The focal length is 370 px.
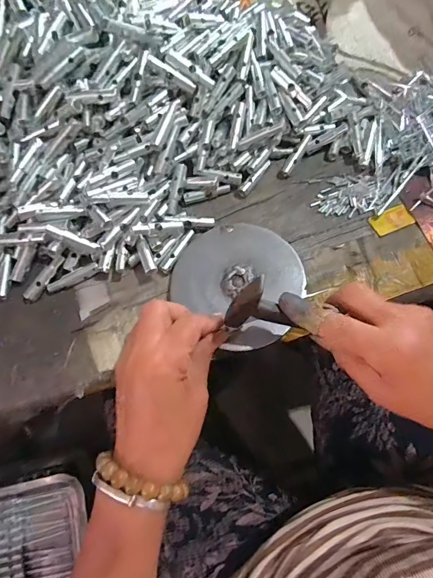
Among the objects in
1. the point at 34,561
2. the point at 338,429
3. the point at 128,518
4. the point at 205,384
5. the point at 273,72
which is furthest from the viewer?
the point at 34,561

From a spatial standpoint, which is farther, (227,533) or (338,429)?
(338,429)

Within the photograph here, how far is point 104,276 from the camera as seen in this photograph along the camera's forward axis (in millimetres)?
383

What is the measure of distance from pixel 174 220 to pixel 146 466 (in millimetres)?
222

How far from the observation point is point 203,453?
468 mm

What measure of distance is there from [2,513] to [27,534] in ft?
0.173

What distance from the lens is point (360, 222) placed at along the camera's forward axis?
15.08 inches

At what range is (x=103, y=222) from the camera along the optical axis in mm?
350

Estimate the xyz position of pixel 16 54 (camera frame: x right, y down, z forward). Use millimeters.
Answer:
(-195, -231, 390)

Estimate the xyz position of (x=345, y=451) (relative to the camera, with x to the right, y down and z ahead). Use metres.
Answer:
(0.166, 0.208, 0.464)

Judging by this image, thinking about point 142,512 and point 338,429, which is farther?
point 338,429

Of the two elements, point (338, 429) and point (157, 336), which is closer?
point (157, 336)

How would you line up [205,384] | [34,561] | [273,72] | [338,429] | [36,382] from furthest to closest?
[34,561]
[338,429]
[273,72]
[36,382]
[205,384]

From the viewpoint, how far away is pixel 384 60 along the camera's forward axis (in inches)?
18.16

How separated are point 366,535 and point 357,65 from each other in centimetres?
52.5

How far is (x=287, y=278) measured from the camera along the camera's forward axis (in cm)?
35.5

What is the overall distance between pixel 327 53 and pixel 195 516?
54.5 cm

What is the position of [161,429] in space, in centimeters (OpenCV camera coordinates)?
(-3.9, 10.3, 27.7)

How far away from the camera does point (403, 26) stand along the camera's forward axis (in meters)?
0.480

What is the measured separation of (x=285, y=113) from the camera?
0.391 meters

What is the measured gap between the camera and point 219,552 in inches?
16.27

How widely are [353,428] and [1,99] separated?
0.538 m

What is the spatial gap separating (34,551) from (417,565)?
23.65 inches
